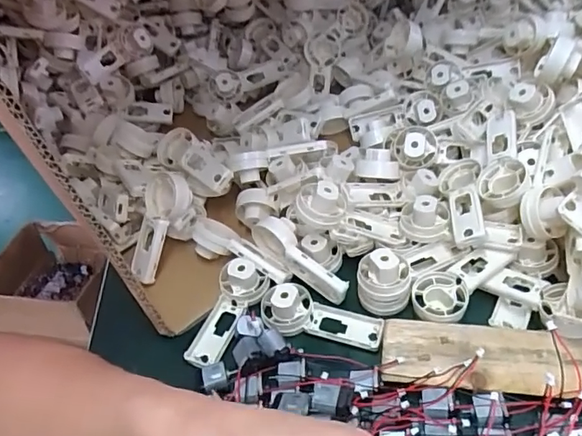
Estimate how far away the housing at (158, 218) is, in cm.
39.8
